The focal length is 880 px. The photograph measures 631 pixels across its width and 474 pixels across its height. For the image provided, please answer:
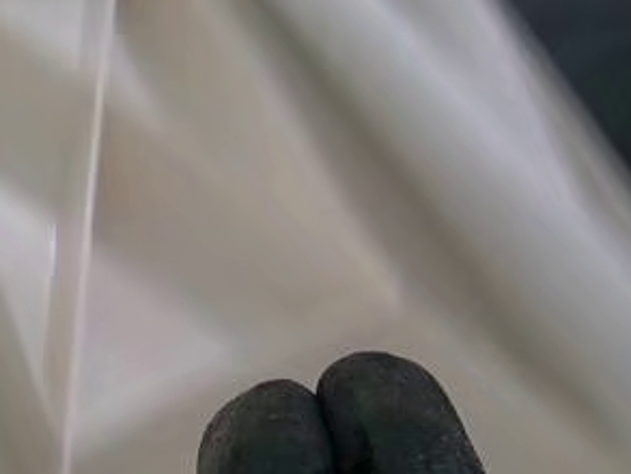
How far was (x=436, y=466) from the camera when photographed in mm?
71

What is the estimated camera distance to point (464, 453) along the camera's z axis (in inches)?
2.97

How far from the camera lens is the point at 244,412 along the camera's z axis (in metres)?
0.083

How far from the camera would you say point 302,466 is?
7.3 cm

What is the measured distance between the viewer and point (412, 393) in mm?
82

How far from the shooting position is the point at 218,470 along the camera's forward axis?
0.075m
